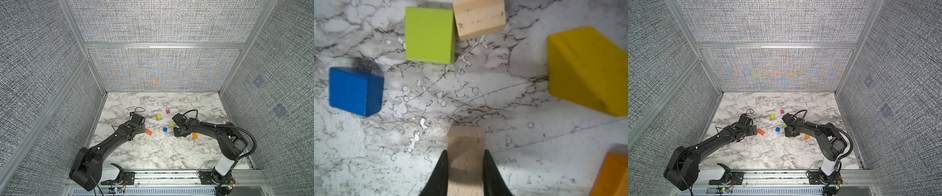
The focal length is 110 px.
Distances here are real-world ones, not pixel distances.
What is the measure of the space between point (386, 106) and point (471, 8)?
9.9cm

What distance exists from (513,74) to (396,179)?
0.148 meters

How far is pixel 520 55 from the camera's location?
8.2cm

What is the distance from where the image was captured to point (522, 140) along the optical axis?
95mm

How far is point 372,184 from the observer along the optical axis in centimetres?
11.6

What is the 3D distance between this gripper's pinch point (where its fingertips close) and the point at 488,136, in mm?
26

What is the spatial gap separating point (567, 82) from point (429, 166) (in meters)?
0.128

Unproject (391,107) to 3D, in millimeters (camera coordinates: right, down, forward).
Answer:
(-66, 11, 97)

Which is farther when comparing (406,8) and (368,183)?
(368,183)

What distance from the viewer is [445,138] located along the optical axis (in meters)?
0.099

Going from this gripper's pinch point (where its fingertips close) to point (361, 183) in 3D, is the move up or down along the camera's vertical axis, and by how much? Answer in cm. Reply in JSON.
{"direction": "down", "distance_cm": 4.0}

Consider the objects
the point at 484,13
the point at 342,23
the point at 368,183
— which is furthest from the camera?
the point at 368,183

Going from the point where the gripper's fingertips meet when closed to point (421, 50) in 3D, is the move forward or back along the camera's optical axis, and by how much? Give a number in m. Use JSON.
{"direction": "back", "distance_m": 0.023}

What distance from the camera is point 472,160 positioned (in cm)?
8.4

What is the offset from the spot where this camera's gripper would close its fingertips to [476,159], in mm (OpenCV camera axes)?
(8, -4, -11)

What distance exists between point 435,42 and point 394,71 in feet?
0.154

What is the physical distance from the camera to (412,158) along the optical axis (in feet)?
0.349

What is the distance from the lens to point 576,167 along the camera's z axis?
0.096m

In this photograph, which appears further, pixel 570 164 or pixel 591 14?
pixel 570 164

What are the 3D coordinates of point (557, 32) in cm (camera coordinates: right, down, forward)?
(6.4, -4.1, 7.7)

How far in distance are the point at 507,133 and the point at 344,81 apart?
0.131 metres

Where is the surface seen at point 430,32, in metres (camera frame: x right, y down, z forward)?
(-0.023, -0.036, 0.068)

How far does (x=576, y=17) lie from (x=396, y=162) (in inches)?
7.33

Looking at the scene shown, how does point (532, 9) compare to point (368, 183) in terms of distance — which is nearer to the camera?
point (532, 9)

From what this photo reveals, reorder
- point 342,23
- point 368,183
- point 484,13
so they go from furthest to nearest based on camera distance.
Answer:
point 368,183 > point 342,23 > point 484,13

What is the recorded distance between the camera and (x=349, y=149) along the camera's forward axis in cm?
11.0

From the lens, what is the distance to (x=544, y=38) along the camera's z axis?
7.8cm
